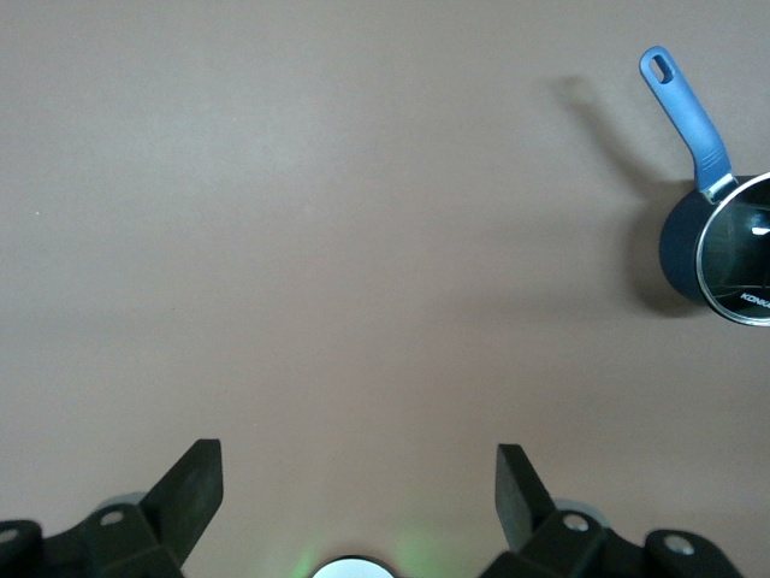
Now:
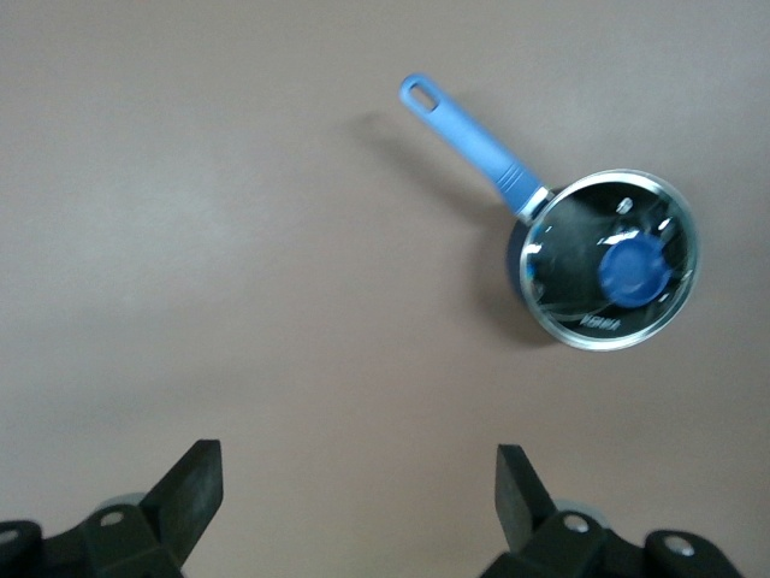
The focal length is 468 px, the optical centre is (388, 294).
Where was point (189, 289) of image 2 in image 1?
[368, 210]
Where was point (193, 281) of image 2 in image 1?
[373, 203]
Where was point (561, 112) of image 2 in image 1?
[746, 106]
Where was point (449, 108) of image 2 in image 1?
[679, 85]
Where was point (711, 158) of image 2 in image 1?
out of view
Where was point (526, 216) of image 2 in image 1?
[710, 195]
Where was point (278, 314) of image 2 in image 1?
[444, 247]
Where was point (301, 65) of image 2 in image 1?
[521, 19]
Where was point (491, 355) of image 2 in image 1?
[624, 317]
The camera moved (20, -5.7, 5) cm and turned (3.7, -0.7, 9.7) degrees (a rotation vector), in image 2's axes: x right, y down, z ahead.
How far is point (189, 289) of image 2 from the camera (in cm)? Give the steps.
Same point in image 1: (368, 210)
Lens distortion: small
With the camera's turn undone = (368, 210) rotated by (-3.7, 0.7, -9.7) degrees = (363, 245)
Disparity in x = 363 - 189 = 174 px
Pixels from centre = 363 - 388 = -25 px
Depth = (focal length * move right - pixels from centre * move ahead) / disparity = (468 * 20 - (-25) * 5) / 174 = (9360 - (-125)) / 174 = 9485 / 174 = 54.5 cm
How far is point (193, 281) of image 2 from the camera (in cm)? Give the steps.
Same point in image 1: (373, 203)
Lens distortion: small
With the camera's turn undone = (373, 203) rotated by (-3.7, 0.7, -9.7) degrees = (366, 237)
Disparity in x = 366 - 193 = 173 px
Pixels from centre = 366 - 388 = -22 px
Depth = (focal length * move right - pixels from centre * move ahead) / disparity = (468 * 20 - (-22) * 5) / 173 = (9360 - (-110)) / 173 = 9470 / 173 = 54.7 cm
